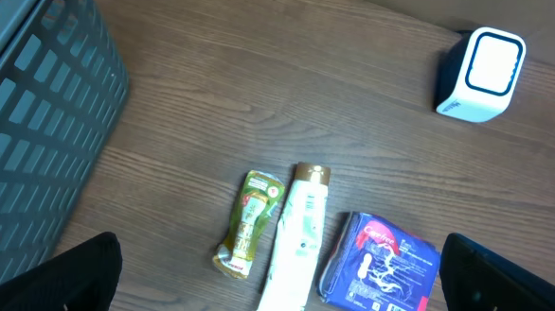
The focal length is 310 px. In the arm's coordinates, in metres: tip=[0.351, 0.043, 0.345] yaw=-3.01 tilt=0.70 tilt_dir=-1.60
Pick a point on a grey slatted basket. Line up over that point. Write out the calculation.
Grey slatted basket: at (28, 112)
Where the gripper would land: (241, 224)
Error right in the picture ≈ -0.176 m
Error up in the picture ≈ 0.087 m
Picture right, in the arm's axes = (cos(yaw), sin(yaw)) = (cos(-3.01), sin(-3.01)) = (-0.991, -0.131)
Picture up, in the arm's axes = (-sin(yaw), cos(yaw)) = (0.131, -0.991)
Move = error right × picture right + error up × picture up = -0.176 × (-0.991, -0.131) + 0.087 × (0.131, -0.991) = (0.186, -0.063) m
New position = tip + move = (0.351, 0.043) + (0.186, -0.063) = (0.537, -0.020) m
Length of the move = √(0.186² + (-0.063)²) = 0.196 m
Lined up already (within 0.02 m)? 0.196 ≥ 0.02, so no
